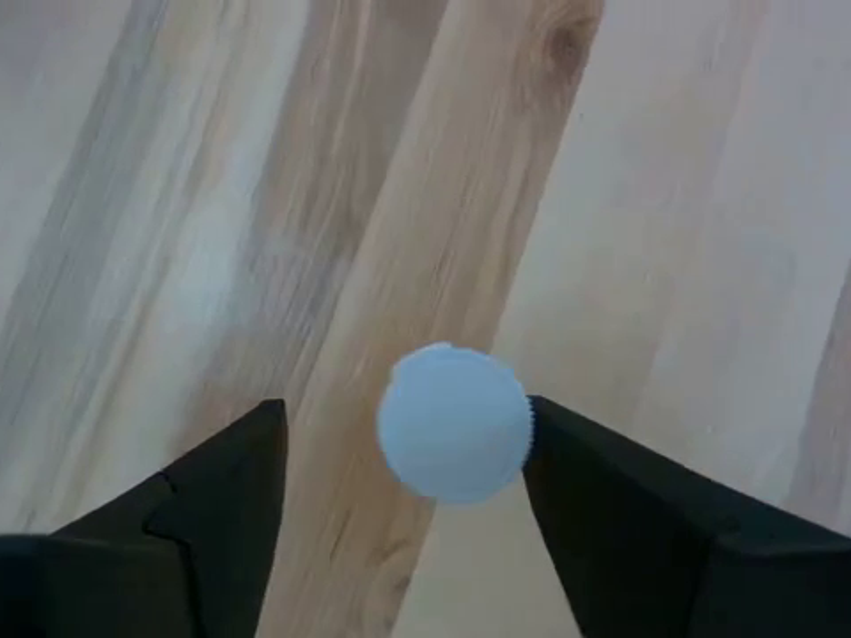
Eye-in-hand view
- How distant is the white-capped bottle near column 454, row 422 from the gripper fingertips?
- 1.4 centimeters.
